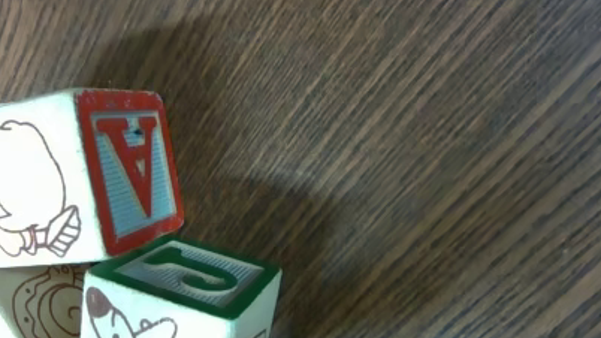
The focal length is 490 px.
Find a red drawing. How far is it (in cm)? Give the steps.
Position in the image: (32, 222)
Edges: (18, 123), (34, 253)
Size in pixels = sqrt((34 - 18)^2 + (253 - 123)^2) = 131 px
Actual size: about 2.3 cm
Depth = focal length * actual size / size in pixels = 490 * 2.3 / 131 = 8.6 cm
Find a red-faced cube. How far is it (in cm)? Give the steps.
Position in the image: (62, 156)
Edges: (49, 95), (86, 260)
Size in pixels = sqrt((86 - 49)^2 + (260 - 95)^2) = 169 px
Actual size: about 2.8 cm
Depth = focal length * actual size / size in pixels = 490 * 2.8 / 169 = 8.1 cm
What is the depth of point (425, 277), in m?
0.097
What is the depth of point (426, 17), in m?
0.087
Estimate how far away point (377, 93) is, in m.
0.092
